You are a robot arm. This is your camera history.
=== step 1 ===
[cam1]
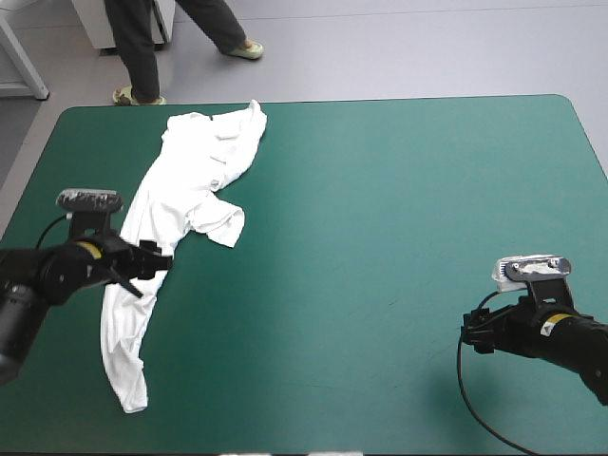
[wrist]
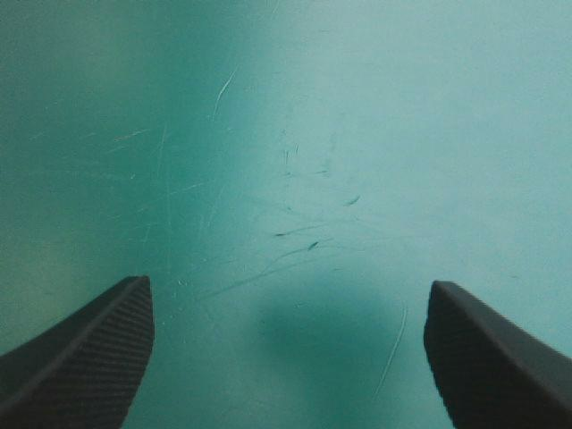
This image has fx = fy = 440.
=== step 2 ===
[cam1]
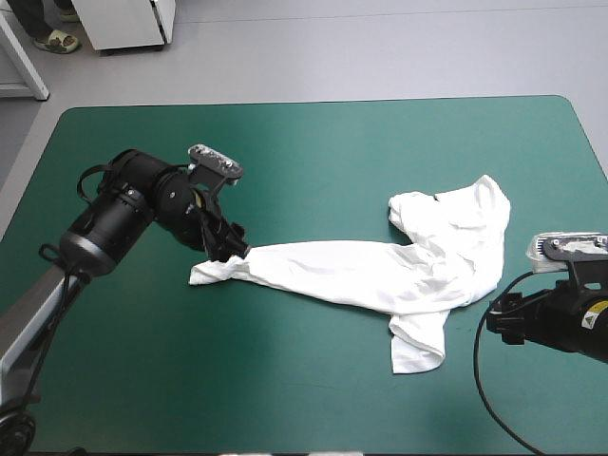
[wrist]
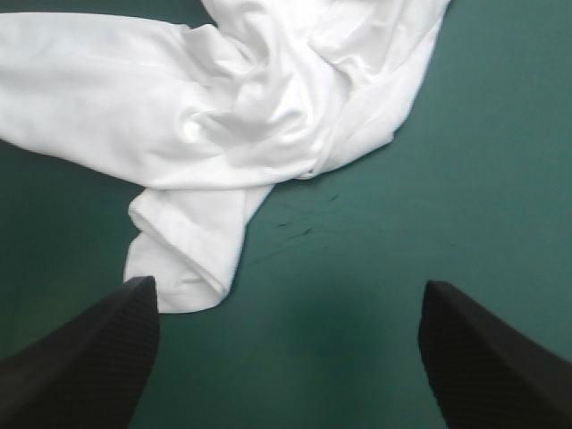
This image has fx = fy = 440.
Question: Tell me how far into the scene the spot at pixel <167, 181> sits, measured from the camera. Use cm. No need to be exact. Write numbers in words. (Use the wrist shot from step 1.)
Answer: twenty-six centimetres

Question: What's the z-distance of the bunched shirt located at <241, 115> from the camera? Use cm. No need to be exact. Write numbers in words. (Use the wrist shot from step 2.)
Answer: thirty-three centimetres

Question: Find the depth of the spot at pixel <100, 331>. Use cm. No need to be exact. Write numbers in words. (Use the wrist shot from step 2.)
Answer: nine centimetres

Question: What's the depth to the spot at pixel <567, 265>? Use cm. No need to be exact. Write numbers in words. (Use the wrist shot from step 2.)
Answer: thirty-one centimetres

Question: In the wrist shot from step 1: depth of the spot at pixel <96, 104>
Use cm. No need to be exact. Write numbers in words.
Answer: twenty-eight centimetres

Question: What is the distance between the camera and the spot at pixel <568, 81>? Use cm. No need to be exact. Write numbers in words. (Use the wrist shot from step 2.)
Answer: thirty-four centimetres

